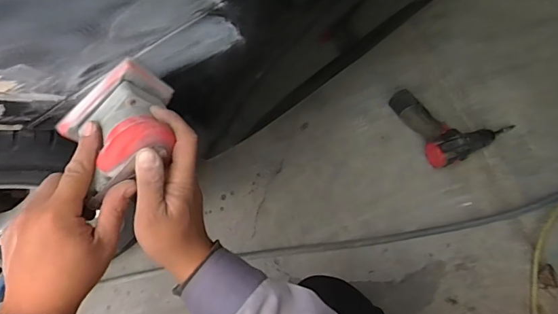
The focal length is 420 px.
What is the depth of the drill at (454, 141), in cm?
93.4
